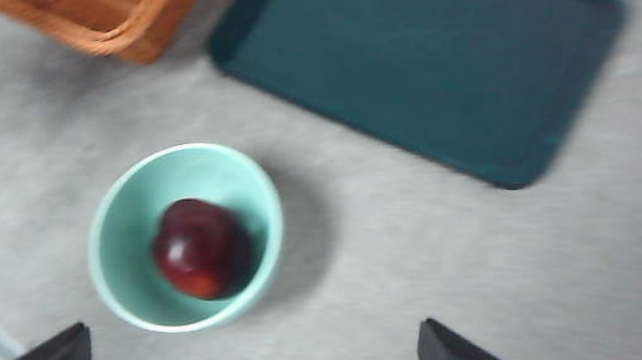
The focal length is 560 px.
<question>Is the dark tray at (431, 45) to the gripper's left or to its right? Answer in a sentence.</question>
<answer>Measured against the claw, the dark tray at (431, 45) lies right.</answer>
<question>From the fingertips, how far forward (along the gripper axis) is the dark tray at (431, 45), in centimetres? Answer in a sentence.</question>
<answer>The forward offset of the dark tray at (431, 45) from the gripper's fingertips along the tool axis is 30.6 centimetres.</answer>
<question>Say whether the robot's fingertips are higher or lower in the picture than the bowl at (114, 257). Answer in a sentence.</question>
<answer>In the picture, the robot's fingertips appear lower than the bowl at (114, 257).</answer>
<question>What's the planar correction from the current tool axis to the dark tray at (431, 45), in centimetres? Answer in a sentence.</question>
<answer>The sideways and vertical offset from the gripper's axis to the dark tray at (431, 45) is 12.5 centimetres to the right and 3.3 centimetres up.</answer>
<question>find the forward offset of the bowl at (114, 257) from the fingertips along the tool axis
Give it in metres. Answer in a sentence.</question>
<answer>Measured along the approach axis, the fingertips are short of the bowl at (114, 257) by 0.213 metres.</answer>
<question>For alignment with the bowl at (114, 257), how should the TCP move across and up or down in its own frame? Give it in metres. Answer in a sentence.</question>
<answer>In the gripper's own frame, pointing the fingers straight at the bowl at (114, 257) calls for a shift of 0.089 metres to the left and 0.087 metres down.</answer>
